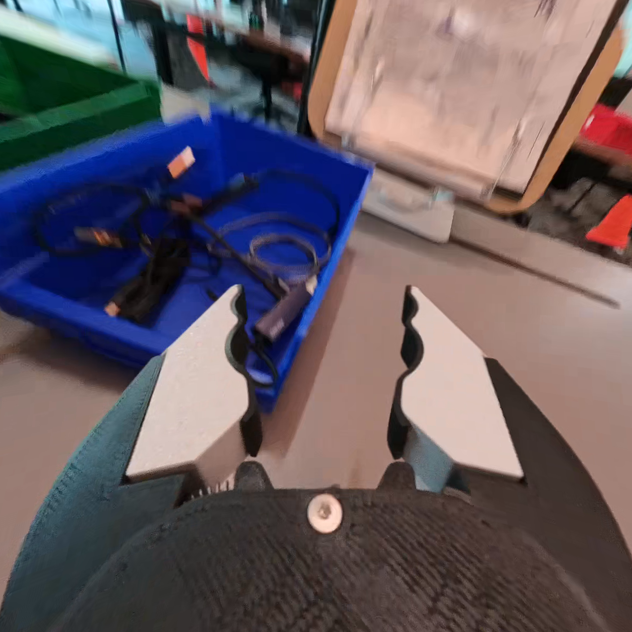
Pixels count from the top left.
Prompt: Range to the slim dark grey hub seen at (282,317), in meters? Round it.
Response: 0.25 meters.

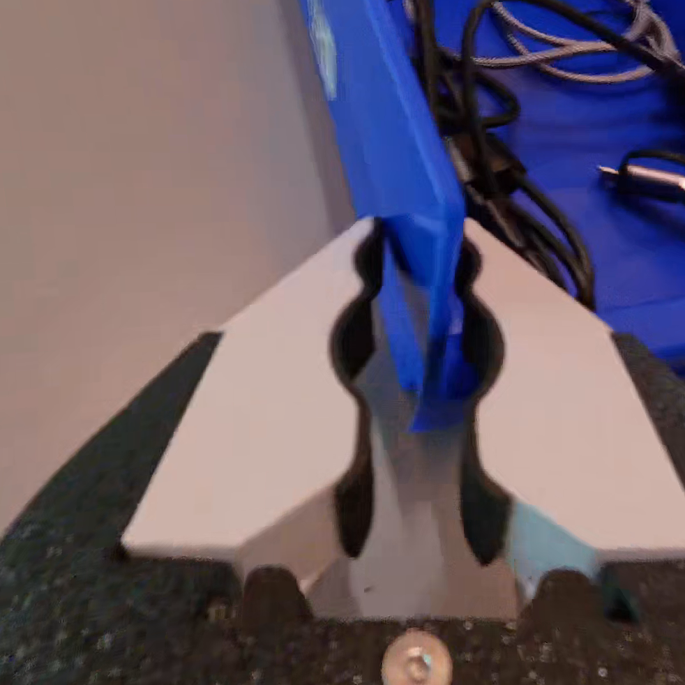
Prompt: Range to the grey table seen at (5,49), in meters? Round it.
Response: 0.22 meters.

